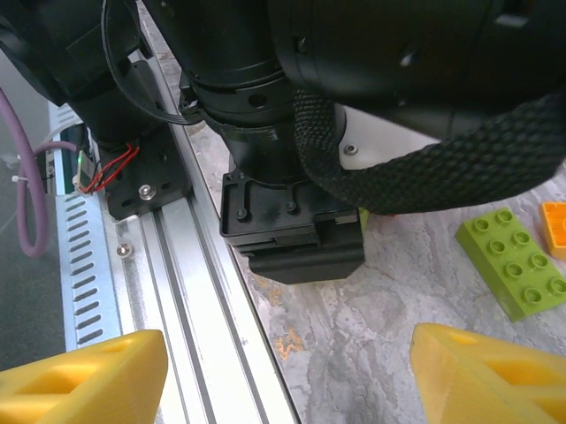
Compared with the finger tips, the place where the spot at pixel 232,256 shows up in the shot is higher.
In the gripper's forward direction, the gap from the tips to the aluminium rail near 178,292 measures 128 millimetres.
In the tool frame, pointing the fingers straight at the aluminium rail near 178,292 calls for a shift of 76 millimetres left and 85 millimetres down.
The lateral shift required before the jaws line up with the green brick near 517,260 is 138 millimetres right.
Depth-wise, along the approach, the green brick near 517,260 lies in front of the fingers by 102 millimetres.
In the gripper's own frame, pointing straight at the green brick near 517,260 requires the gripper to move down.
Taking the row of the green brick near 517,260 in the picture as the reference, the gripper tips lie below it.
